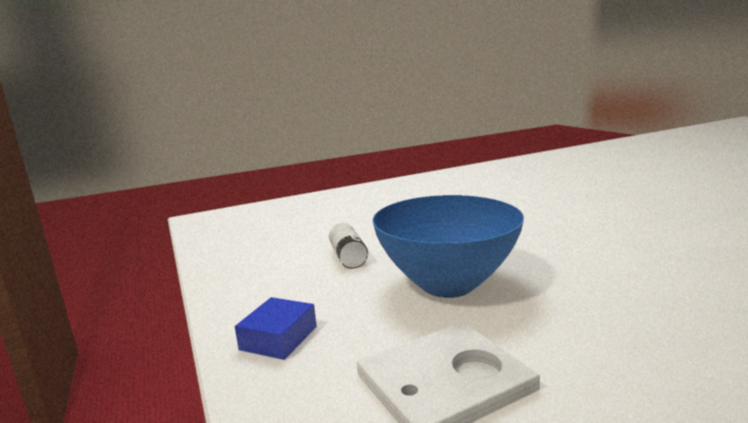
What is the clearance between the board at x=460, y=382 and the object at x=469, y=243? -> about 1.3 inches
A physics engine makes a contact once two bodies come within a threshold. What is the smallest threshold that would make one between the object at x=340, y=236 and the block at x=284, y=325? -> about 3.4 inches
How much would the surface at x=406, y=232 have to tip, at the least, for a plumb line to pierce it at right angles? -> about 60 degrees
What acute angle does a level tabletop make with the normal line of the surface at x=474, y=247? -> about 9 degrees
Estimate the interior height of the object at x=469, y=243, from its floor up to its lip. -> about 2.0 inches
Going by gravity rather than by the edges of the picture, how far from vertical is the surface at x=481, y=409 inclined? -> about 0 degrees
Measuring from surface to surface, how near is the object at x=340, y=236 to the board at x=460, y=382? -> about 5.2 inches
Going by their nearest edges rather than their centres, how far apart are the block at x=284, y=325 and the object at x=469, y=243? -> about 2.5 inches
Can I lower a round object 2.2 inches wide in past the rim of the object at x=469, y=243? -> yes
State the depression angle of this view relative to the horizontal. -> about 18 degrees
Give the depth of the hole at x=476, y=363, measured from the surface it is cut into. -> about 0.3 inches
